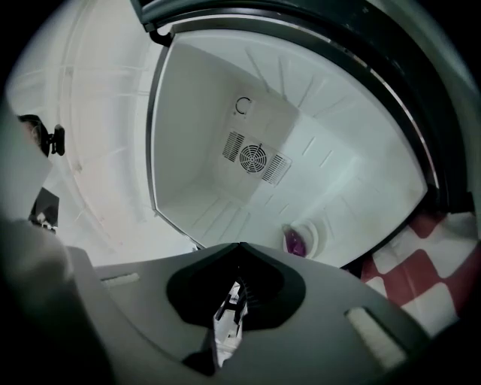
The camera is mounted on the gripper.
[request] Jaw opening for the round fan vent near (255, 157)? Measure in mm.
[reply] It's about 84 mm across.
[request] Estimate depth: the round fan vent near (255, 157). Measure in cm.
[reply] Depth: 33 cm.
